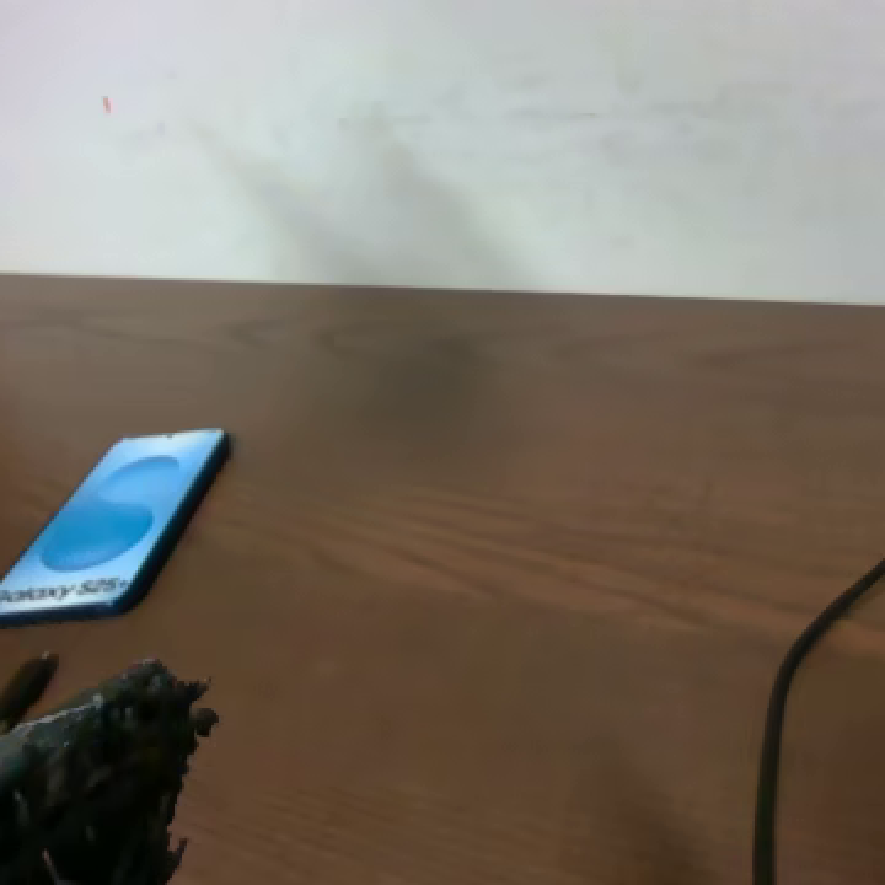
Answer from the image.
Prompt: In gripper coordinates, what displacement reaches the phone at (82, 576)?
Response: left by 9.2 inches, down by 5.8 inches, forward by 9.7 inches

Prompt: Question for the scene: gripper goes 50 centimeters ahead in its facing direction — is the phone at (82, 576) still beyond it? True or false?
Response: false

